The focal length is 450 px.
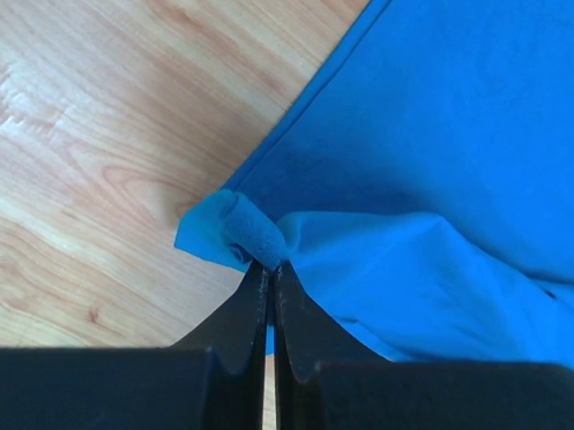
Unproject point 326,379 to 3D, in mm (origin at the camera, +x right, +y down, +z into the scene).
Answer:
(3, 12, 34)

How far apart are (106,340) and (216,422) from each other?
0.799 feet

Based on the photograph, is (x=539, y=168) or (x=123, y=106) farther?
(x=539, y=168)

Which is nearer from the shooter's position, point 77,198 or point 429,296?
point 77,198

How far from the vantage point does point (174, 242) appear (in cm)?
24.8

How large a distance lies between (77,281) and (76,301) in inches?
0.48

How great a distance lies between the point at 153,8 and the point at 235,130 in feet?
0.231

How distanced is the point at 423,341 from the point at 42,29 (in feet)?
0.984

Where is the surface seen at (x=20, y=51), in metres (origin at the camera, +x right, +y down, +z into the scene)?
(-0.120, -0.074, 0.196)

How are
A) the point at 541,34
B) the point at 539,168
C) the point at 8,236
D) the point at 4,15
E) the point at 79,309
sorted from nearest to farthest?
the point at 4,15 → the point at 8,236 → the point at 79,309 → the point at 541,34 → the point at 539,168

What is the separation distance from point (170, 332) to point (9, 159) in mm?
130

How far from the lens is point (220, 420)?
0.141 feet

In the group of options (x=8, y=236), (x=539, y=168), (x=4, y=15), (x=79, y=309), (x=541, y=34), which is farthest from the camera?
(x=539, y=168)

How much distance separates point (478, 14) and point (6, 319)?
31.2 cm

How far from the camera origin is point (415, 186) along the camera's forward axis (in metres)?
0.285

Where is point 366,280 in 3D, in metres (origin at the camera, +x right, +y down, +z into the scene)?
(0.051, 0.042, 0.290)

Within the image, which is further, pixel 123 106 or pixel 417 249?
pixel 417 249

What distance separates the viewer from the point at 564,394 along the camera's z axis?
0.032m

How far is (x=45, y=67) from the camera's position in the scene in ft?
0.660

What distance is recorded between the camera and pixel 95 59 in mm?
206

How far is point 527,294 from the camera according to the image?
33.4cm

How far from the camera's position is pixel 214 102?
23.0 cm

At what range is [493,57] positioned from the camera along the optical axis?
0.269m
